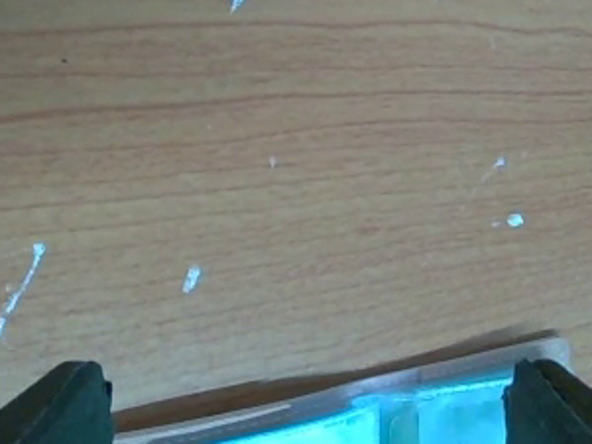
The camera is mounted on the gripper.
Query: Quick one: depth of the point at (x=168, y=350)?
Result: 17.9 centimeters.
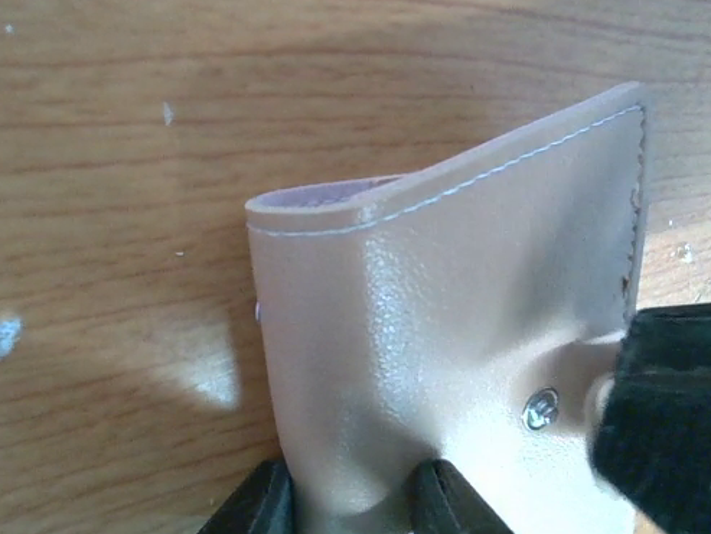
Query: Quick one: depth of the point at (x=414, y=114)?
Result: 9.2 centimeters.
